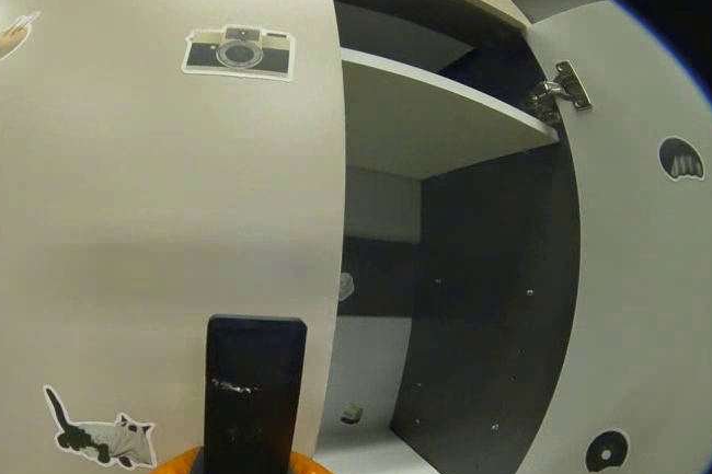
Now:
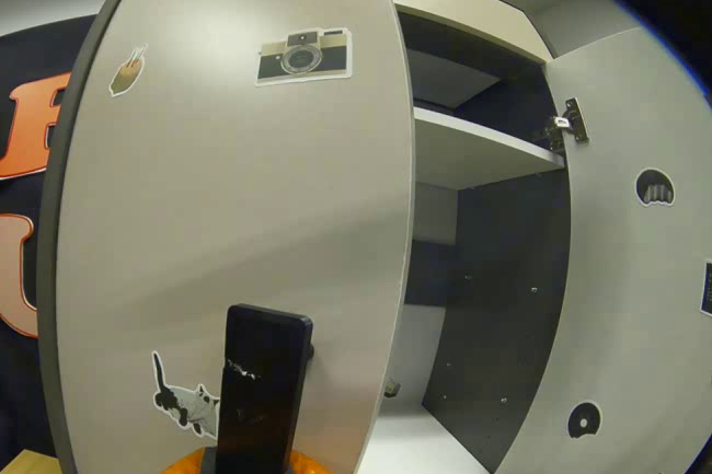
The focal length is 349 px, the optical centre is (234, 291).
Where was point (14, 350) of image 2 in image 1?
out of view
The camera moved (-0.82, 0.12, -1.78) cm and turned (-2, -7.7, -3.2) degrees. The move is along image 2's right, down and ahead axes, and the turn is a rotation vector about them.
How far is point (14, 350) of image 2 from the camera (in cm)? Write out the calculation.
In image 1: out of view, so can't triangulate
Estimated depth ≈ 44.3 cm
